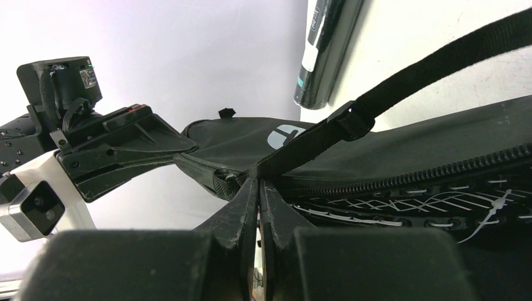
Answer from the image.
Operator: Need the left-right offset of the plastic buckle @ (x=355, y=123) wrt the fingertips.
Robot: Right: 44 mm
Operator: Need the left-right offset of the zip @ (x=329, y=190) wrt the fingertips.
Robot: Right: 37 mm
